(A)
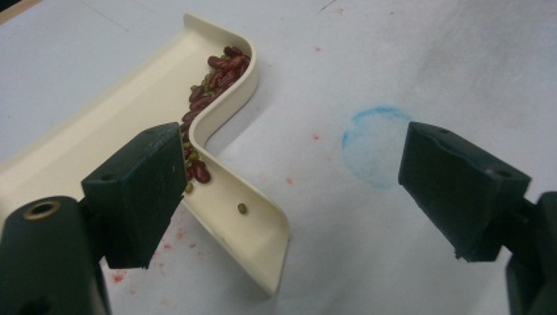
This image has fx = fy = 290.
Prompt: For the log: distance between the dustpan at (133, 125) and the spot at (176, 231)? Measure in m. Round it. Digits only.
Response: 0.09

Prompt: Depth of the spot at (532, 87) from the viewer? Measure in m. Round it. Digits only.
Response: 0.15

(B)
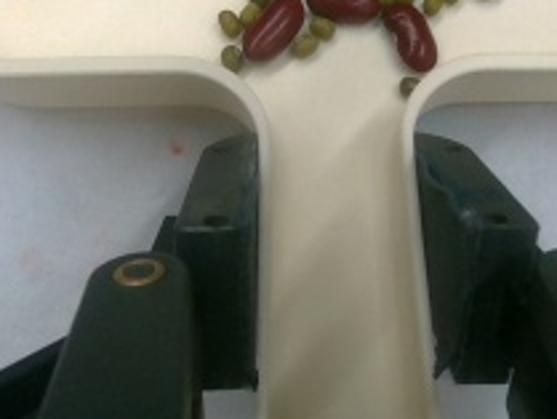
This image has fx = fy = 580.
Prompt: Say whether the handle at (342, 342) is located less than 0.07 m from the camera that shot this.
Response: No

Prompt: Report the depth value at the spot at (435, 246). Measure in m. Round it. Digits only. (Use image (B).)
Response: 0.08

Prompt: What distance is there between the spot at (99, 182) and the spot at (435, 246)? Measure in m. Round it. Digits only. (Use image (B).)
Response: 0.07

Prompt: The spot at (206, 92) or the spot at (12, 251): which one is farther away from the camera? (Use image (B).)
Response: spot at (12, 251)

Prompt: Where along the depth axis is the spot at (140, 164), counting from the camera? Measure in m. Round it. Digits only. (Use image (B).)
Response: 0.12

